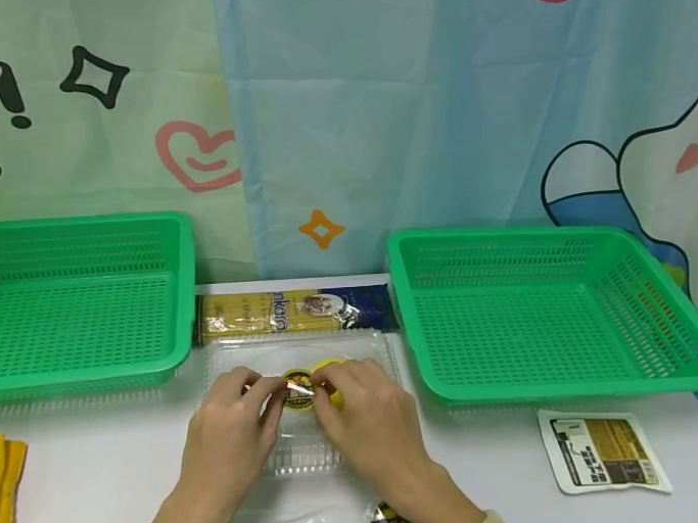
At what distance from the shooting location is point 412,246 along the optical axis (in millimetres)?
673

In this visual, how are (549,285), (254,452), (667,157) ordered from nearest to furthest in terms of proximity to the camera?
(254,452)
(667,157)
(549,285)

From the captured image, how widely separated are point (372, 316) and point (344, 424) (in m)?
0.225

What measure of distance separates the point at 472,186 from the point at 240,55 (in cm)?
34.2

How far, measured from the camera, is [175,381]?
588mm

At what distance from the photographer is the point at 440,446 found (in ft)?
1.954

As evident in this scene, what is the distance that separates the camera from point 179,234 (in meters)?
0.642

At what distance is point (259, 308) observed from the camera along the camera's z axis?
659 mm

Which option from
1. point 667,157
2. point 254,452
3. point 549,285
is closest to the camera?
point 254,452

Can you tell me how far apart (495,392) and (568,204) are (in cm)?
31.6

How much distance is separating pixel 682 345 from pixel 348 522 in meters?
0.443

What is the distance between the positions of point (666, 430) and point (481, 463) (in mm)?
225

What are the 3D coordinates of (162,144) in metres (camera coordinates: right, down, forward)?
(-0.224, -0.156, 0.586)

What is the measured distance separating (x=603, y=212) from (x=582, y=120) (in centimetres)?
15.9

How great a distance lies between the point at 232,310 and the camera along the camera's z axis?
2.137 feet

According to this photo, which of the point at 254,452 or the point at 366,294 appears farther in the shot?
the point at 366,294

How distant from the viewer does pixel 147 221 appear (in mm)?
651

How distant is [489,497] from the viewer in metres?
0.544

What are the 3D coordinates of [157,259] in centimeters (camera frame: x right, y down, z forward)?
(-27.4, -0.3, 70.4)

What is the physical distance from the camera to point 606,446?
587mm

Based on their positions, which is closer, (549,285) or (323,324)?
(323,324)

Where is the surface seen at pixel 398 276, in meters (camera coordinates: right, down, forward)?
(0.059, 0.020, 0.625)
